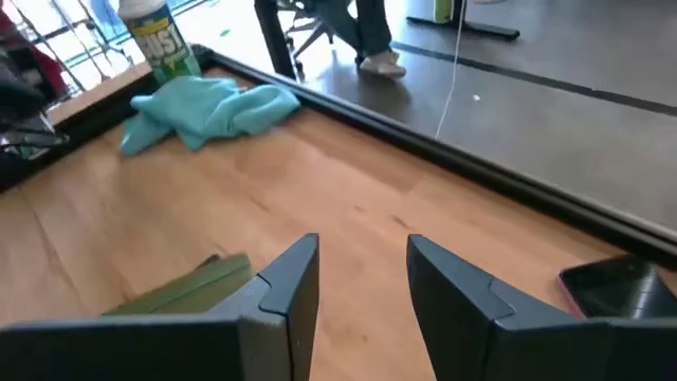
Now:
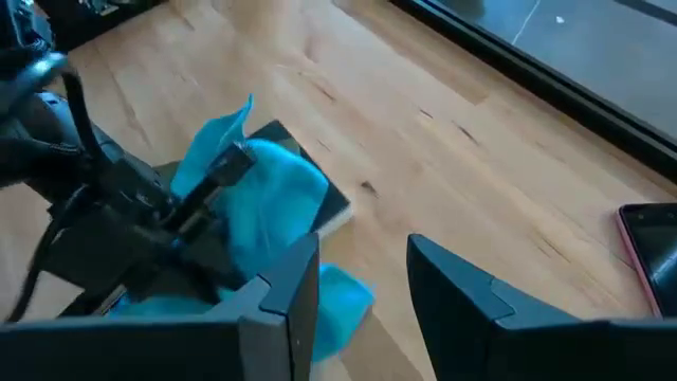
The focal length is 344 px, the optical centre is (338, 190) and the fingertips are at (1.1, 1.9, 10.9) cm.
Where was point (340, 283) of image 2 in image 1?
out of view
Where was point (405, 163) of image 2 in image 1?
[347, 262]
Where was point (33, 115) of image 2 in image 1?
out of view
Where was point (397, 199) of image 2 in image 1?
[343, 304]
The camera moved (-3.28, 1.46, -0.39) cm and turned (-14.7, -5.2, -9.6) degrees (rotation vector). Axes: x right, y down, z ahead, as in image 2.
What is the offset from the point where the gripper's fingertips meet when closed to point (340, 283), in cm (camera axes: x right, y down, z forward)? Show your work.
In image 1: out of view, so can't triangulate
Depth by eye ≈ 27.8 cm
Right of the camera = (x − centre x) × depth / focal length = (340 − 338) × 27.8 / 344 = 0.2 cm
Down from the camera = (y − centre y) × depth / focal length = (283 − 190) × 27.8 / 344 = 7.5 cm
Offset = (right, down, depth) − fingertips = (0.2, 7.5, 27.8) − (1.1, 1.9, 10.9) = (-0.9, 5.6, 16.9) cm
Would closing now pinch that exact spot? no
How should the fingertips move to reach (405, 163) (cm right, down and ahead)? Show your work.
In image 1: (347, 262)
Lens distortion: small
With the camera's turn undone = (347, 262) rotated by (14.7, 5.2, 9.6) degrees = (373, 176)
Disparity in x = 373 − 405 = -32 px
Pixels from centre = 373 − 338 = 35 px
Depth = (focal length × move right − pixels from centre × move ahead) / disparity = (344 × (-3.28) − 35 × (-0.39)) / (-32) = (-1128.32 − (-13.65)) / (-32) = -1114.67 / (-32) = 34.8 cm
Right of the camera = (x − centre x) × depth / focal length = (405 − 338) × 34.8 / 344 = 6.8 cm
Down from the camera = (y − centre y) × depth / focal length = (163 − 190) × 34.8 / 344 = -2.7 cm
Offset = (right, down, depth) − fingertips = (6.8, -2.7, 34.8) − (1.1, 1.9, 10.9) = (5.7, -4.6, 23.9) cm
Would closing now pinch that exact spot? no
